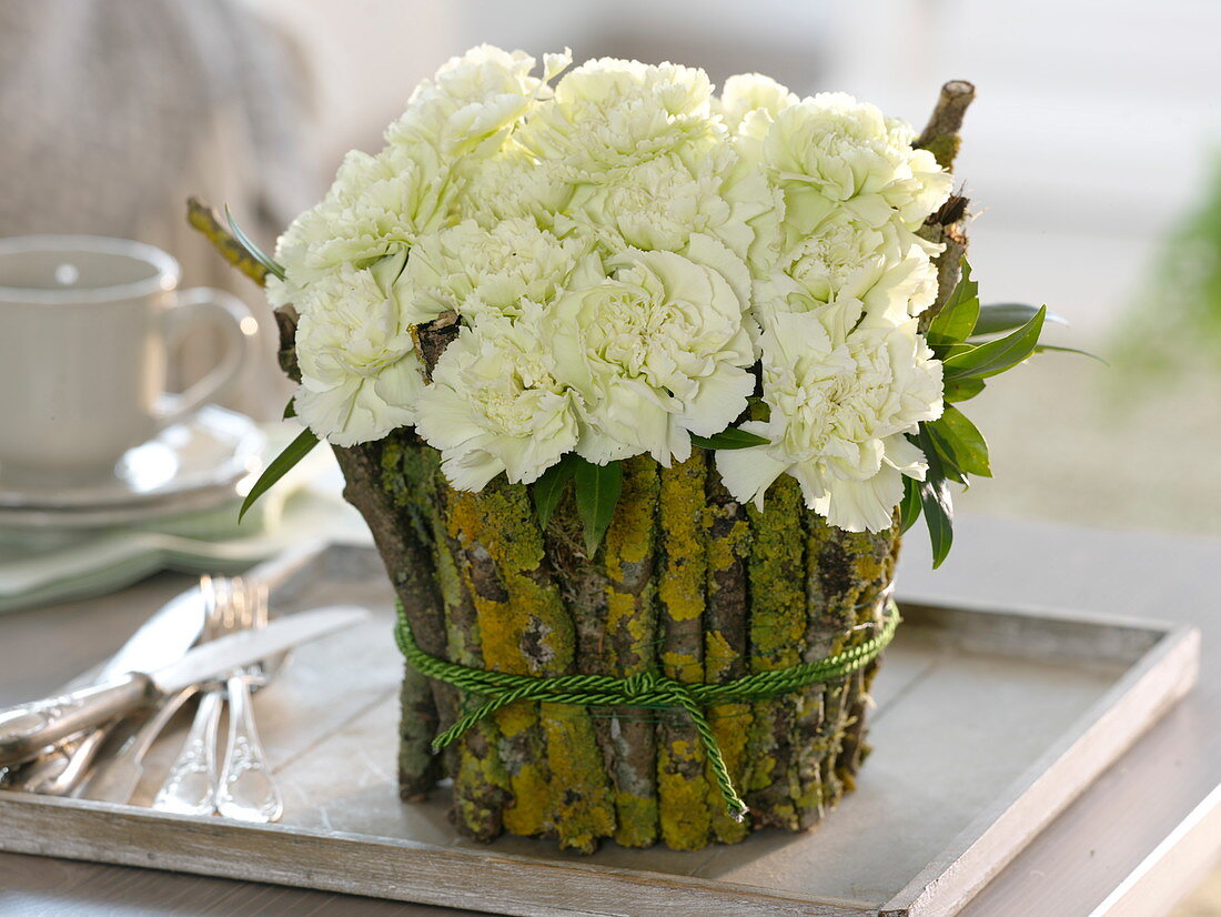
Guess how far pixel column 21, row 411 is from the lens.
Answer: Around 39 inches.
Guess how far the silver fork at pixel column 244, row 738 is from the lens.
Answer: Around 32 inches.
Guess how far the bark-covered stick at pixel column 683, row 651 is from the lens.
Answer: Around 28 inches.
Guess how far the carnation bouquet is from the lens.
Answer: Around 26 inches.
Guess how far the white carnation at pixel column 839, row 417 is from the lens.
Answer: Around 26 inches.
